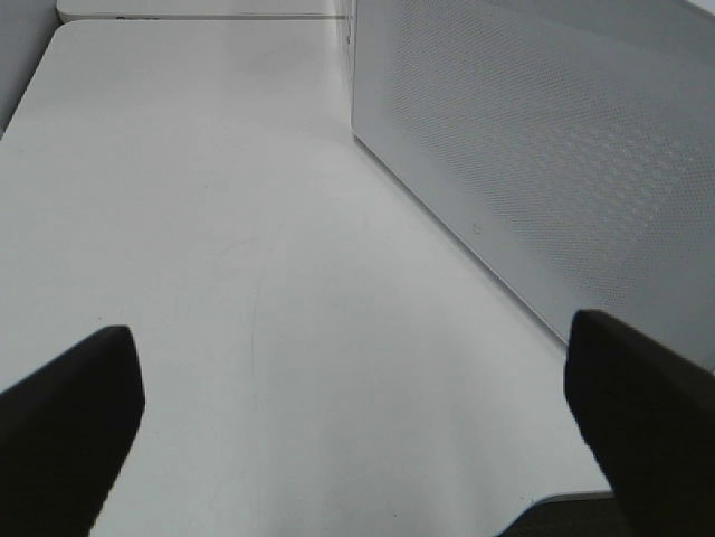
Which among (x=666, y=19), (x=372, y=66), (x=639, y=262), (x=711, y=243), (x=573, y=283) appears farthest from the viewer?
(x=372, y=66)

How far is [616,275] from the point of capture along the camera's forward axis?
0.33 m

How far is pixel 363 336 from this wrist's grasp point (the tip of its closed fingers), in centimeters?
28.9

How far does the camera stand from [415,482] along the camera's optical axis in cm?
34.3

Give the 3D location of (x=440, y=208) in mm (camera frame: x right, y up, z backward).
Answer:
(72, 30, -464)

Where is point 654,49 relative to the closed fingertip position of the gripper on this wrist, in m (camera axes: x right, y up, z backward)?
(0.134, 0.119, -0.129)

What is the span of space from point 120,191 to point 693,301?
44.1 centimetres

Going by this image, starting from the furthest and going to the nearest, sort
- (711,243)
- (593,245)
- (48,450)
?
(593,245) → (711,243) → (48,450)

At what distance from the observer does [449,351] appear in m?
0.40

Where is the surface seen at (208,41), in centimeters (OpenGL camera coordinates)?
(-17.3, 23.7, -65.2)

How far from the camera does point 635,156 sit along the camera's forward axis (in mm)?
282

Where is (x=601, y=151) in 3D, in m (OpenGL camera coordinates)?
(0.133, 0.050, -0.299)

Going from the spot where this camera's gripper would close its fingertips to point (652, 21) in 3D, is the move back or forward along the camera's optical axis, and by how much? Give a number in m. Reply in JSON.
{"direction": "forward", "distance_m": 0.124}

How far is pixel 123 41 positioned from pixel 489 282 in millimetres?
504

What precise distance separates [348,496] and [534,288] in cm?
19.2

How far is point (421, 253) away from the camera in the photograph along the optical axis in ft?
1.51

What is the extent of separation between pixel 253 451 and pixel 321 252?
16.7 cm

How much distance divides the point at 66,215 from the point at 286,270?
7.80 inches

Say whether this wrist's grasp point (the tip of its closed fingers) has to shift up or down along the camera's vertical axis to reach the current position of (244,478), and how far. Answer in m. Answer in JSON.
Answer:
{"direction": "down", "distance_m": 0.112}

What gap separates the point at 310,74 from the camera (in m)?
0.62

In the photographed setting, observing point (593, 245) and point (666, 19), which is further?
point (593, 245)

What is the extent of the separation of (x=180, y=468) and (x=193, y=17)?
546mm

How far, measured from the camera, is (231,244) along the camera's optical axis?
45.8 centimetres

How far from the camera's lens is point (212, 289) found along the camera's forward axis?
429 mm

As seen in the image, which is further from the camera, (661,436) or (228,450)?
(228,450)

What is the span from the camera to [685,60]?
0.24 m

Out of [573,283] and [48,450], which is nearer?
[48,450]
